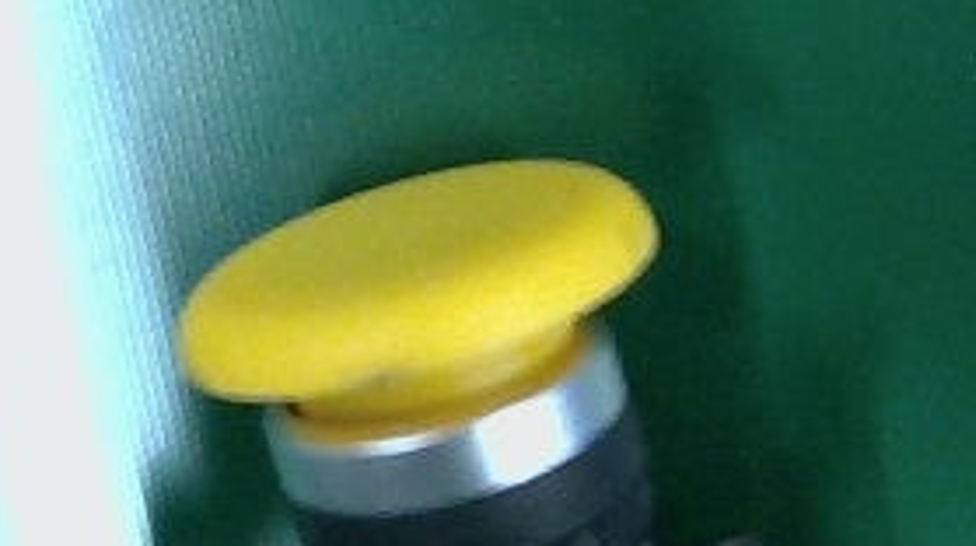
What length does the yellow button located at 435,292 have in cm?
4.2

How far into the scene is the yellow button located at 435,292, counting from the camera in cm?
13.1

